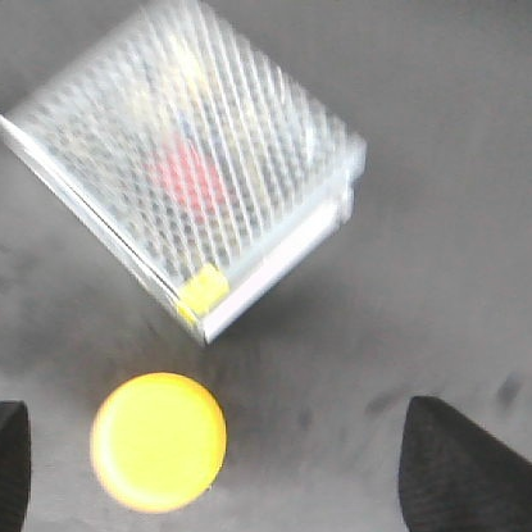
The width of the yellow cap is 4.0 centimeters.
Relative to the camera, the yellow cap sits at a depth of 18.9 centimeters.
